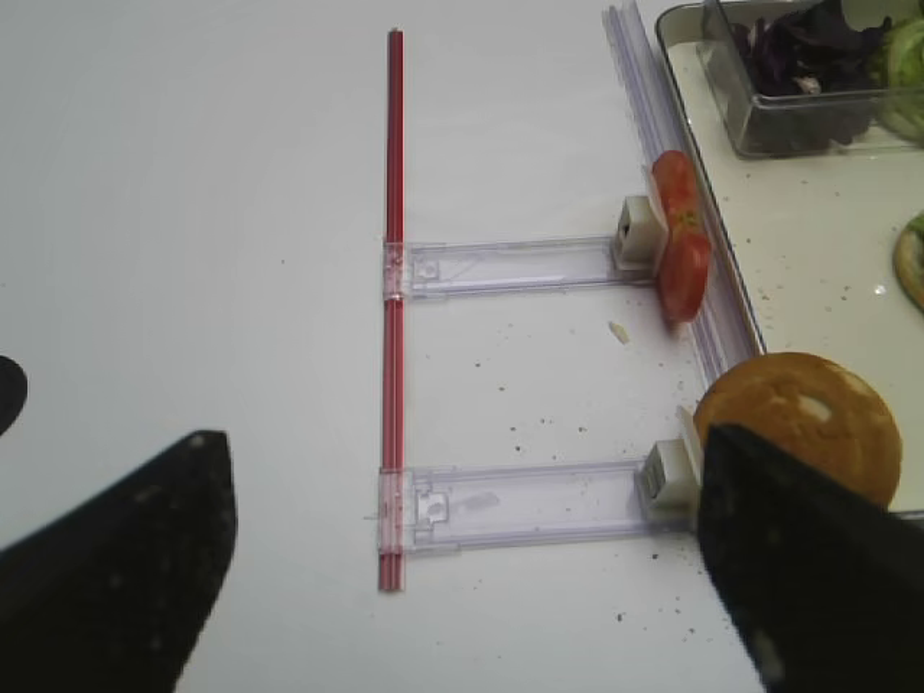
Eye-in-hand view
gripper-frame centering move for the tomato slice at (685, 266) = Right by 11 cm, down by 4 cm
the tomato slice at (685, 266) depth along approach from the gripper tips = 23 cm
